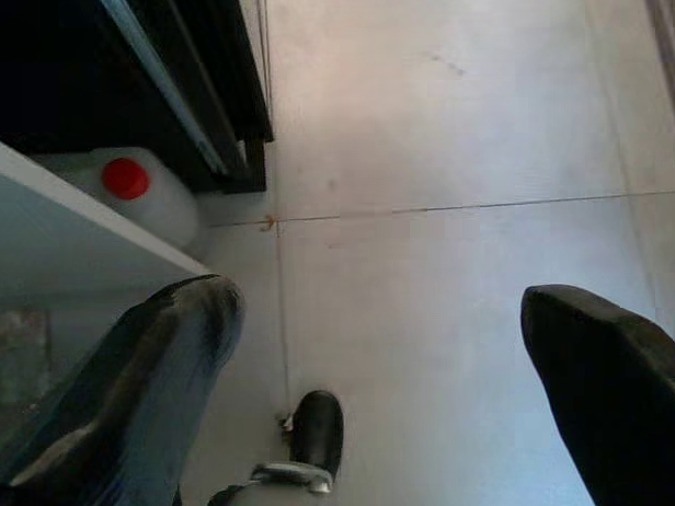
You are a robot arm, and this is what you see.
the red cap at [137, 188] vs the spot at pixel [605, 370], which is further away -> Probably the red cap at [137, 188].
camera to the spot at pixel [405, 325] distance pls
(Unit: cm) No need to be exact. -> Estimated at 65 cm.
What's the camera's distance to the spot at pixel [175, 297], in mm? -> 79 mm from the camera.
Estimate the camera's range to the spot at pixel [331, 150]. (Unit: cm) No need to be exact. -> 70 cm, roughly.
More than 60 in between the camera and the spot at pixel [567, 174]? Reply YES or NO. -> NO.
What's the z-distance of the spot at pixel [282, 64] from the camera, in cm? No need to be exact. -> The camera is 73 cm from the spot at pixel [282, 64].
